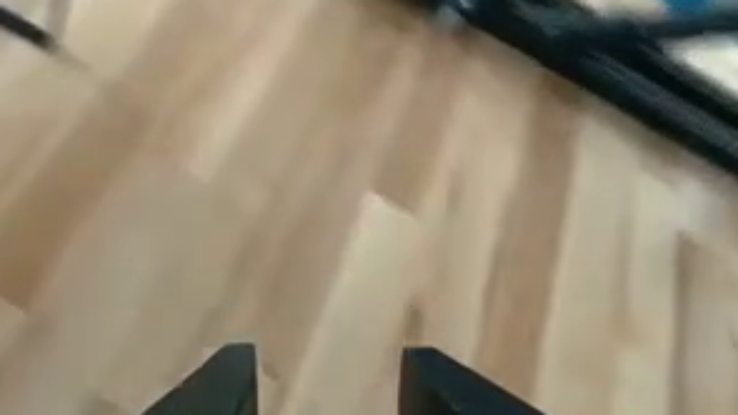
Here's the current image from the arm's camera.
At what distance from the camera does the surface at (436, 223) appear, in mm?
522 mm
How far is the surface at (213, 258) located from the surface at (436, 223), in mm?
155 mm
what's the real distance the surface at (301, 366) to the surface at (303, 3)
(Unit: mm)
280 mm
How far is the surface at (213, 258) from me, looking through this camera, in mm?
433 mm
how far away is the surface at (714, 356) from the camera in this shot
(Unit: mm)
572 mm
